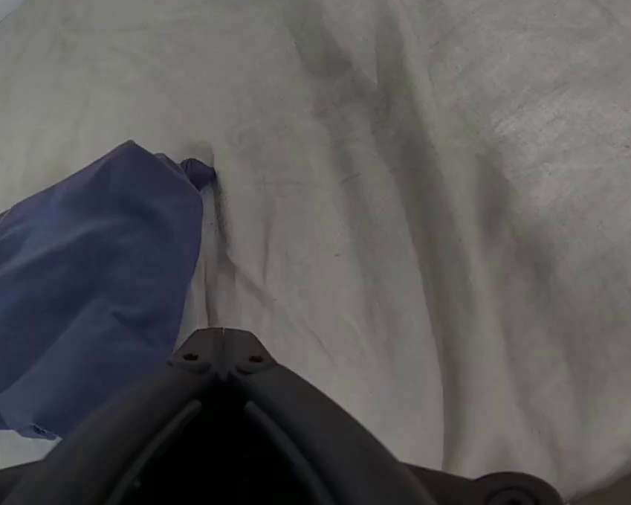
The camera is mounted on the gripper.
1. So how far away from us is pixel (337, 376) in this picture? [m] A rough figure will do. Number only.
0.18
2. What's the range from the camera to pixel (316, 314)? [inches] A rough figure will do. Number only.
8
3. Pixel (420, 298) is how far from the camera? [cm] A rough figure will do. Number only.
18
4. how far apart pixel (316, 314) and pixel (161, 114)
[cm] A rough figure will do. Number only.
20
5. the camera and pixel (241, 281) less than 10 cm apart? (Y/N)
N
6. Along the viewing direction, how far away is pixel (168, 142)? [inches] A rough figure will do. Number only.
11
